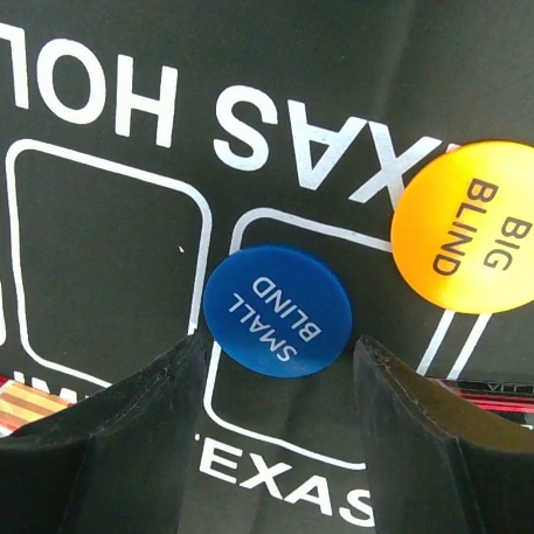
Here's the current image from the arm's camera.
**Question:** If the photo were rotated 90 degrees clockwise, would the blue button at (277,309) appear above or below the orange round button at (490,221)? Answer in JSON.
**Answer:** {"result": "above"}

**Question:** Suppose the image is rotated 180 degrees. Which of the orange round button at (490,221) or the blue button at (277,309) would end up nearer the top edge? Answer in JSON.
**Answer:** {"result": "the blue button"}

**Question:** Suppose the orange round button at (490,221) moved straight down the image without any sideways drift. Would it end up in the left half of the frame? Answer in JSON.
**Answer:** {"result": "no"}

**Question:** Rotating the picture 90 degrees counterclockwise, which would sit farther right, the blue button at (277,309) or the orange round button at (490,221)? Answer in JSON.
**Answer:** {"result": "the blue button"}

